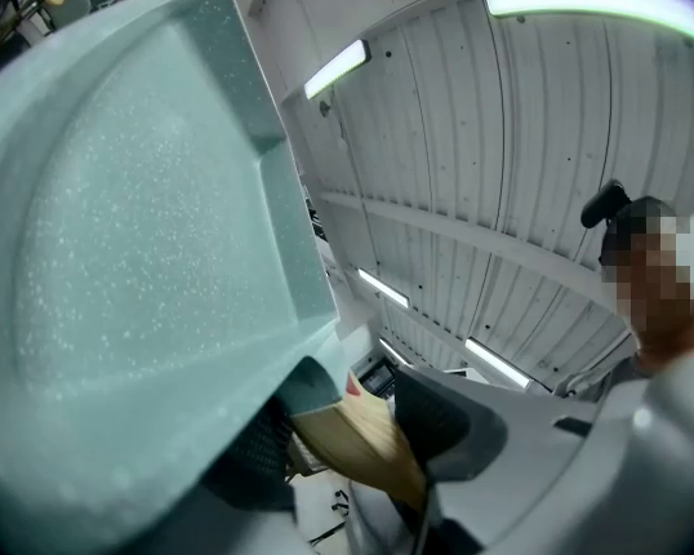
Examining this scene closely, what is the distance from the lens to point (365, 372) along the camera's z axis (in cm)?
568.8

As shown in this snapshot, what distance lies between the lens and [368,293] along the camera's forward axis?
4848mm

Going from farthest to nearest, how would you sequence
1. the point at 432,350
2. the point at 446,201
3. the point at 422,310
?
the point at 432,350 > the point at 422,310 > the point at 446,201

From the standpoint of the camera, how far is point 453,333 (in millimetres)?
2844

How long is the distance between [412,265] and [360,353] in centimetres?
344.6

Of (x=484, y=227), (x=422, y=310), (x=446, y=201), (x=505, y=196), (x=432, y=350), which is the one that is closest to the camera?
(x=505, y=196)

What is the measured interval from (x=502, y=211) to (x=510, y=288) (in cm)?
79.6

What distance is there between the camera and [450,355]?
3.24 m

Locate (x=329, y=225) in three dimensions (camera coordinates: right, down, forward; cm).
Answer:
(-38.5, -116.2, 421.7)

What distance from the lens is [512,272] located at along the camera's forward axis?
1.51 m

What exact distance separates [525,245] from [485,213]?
44.1cm

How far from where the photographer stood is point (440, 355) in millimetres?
3563

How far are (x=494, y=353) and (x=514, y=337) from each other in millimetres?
358

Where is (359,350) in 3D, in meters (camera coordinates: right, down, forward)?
(0.343, 2.032, 5.234)

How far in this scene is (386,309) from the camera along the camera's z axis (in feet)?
14.75

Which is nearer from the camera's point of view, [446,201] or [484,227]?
[484,227]

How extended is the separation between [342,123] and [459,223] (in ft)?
5.87

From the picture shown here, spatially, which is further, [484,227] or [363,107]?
[363,107]

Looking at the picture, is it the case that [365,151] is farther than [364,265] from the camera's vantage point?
No

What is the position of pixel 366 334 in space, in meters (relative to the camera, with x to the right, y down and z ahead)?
(0.539, 1.549, 5.121)

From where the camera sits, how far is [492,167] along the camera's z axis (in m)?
1.18

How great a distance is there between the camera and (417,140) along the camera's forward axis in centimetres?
156.8

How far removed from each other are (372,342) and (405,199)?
4.23 meters
